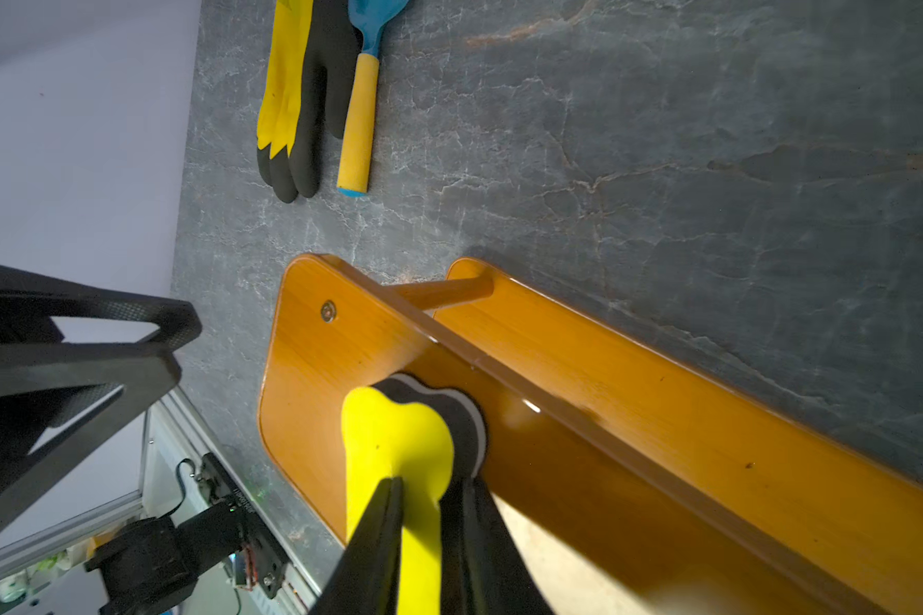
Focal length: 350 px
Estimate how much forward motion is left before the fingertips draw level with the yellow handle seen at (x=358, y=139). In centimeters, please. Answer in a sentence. The yellow handle seen at (x=358, y=139) lies ahead of the gripper tips, along the gripper axis, by 24.6 centimeters.
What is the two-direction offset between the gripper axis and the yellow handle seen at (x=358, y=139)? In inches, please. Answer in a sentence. The gripper should go 2.3 inches to the left and 2.8 inches up.
